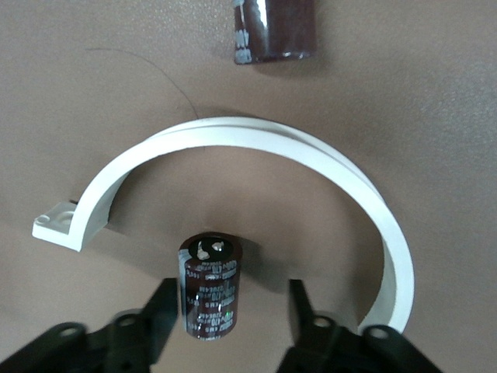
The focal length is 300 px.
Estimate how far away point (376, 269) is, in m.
0.15
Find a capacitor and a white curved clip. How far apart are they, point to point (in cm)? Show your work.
Capacitor: at (210, 256), depth ≈ 13.9 cm
White curved clip: at (70, 225), depth ≈ 13.8 cm
Difference in the image plane ≈ 6.6 cm
Depth difference = 13.9 − 13.8 = 0.1 cm
Distance = √(difference in the image plane² + depth difference²) = √(6.6² + 0.1²) = 6.6 cm
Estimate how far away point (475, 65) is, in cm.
11.1
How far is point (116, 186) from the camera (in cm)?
14.2
